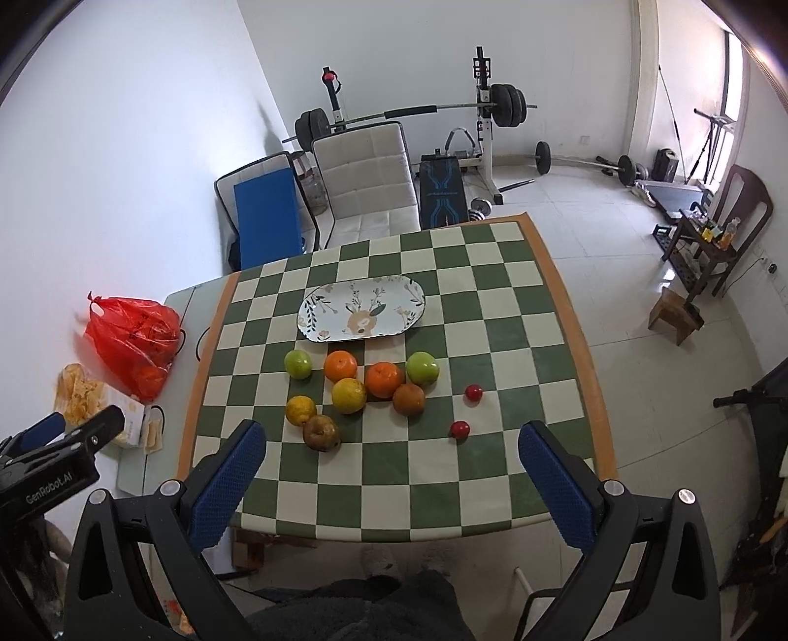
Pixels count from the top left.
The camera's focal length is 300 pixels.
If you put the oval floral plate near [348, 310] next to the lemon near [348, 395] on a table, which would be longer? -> the oval floral plate
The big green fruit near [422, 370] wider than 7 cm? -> no
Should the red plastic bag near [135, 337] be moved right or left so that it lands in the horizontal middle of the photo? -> right
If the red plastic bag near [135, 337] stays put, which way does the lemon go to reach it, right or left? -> left
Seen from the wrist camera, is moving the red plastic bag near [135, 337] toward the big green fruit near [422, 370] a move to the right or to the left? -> right
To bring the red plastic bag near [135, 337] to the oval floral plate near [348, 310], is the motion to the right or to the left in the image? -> right
